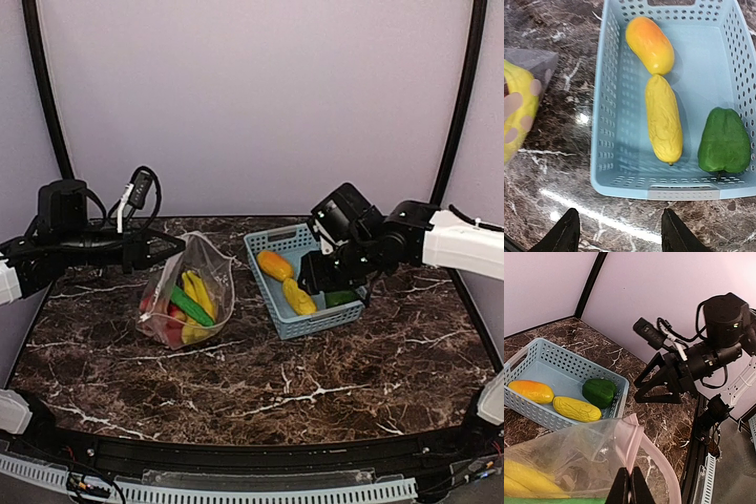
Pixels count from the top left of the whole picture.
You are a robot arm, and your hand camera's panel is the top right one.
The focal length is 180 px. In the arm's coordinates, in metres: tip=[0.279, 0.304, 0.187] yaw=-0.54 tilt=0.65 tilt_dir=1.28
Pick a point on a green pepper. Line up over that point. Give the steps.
Green pepper: at (725, 141)
Where the gripper would land: (637, 190)
Gap right in the image: about 0.105 m
Gap up in the image: about 0.050 m
Image right, in the arm's axes = (cos(yaw), sin(yaw)) = (cos(-0.54), sin(-0.54)) = (0.858, -0.514)
Image up, in the arm's axes = (-sin(yaw), cos(yaw)) = (0.514, 0.858)
Move = gap right * image right + gap up * image up = 0.105 * (0.858, -0.514) + 0.050 * (0.514, 0.858) = (0.116, -0.011) m
New position = tip + move = (0.279, 0.304) + (0.116, -0.011) = (0.395, 0.293) m
Distance to move = sqrt(0.116^2 + (-0.011)^2) = 0.117 m
Already lined up (within 0.02 m)? 0.117 >= 0.02, so no
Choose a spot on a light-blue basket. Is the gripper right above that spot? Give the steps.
Light-blue basket: at (677, 193)
Where the gripper would land: (637, 190)
Gap right in the image: about 0.043 m
Gap up in the image: about -0.003 m
Image right, in the arm's axes = (cos(yaw), sin(yaw)) = (cos(-0.54), sin(-0.54)) = (0.858, -0.514)
Image up, in the arm's axes = (-sin(yaw), cos(yaw)) = (0.514, 0.858)
Move = gap right * image right + gap up * image up = 0.043 * (0.858, -0.514) + (-0.003) * (0.514, 0.858) = (0.035, -0.025) m
New position = tip + move = (0.279, 0.304) + (0.035, -0.025) = (0.314, 0.279) m
Distance to move = sqrt(0.035^2 + (-0.025)^2) = 0.043 m
Lined up (within 0.02 m)? 0.043 >= 0.02, so no
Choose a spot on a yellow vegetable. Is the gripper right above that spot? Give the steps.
Yellow vegetable: at (663, 119)
Where the gripper would land: (637, 190)
Gap right in the image: about 0.031 m
Gap up in the image: about 0.082 m
Image right, in the arm's axes = (cos(yaw), sin(yaw)) = (cos(-0.54), sin(-0.54)) = (0.858, -0.514)
Image up, in the arm's axes = (-sin(yaw), cos(yaw)) = (0.514, 0.858)
Move = gap right * image right + gap up * image up = 0.031 * (0.858, -0.514) + 0.082 * (0.514, 0.858) = (0.069, 0.054) m
New position = tip + move = (0.279, 0.304) + (0.069, 0.054) = (0.348, 0.358) m
Distance to move = sqrt(0.069^2 + 0.054^2) = 0.088 m
Lined up (within 0.02 m)? 0.088 >= 0.02, so no
